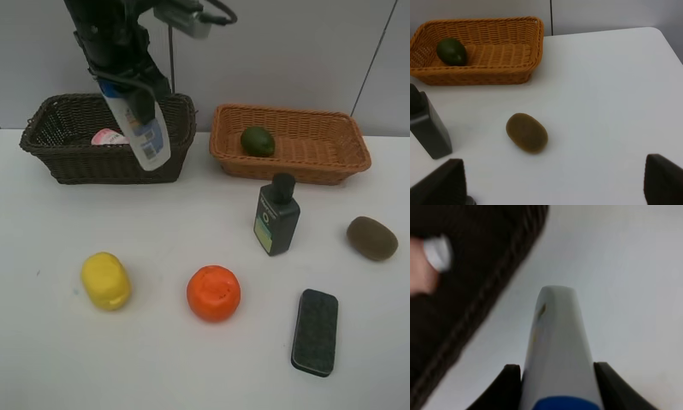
**What distance separates the surface at x=649, y=178 from the camera?**
4.5 inches.

**Next: the surface at x=584, y=180 or the surface at x=543, y=94, which is closer to the camera?**
The surface at x=584, y=180.

**For this photo, is the surface at x=525, y=107 or the brown fruit near x=526, y=132 closer to the camera?**
The brown fruit near x=526, y=132.

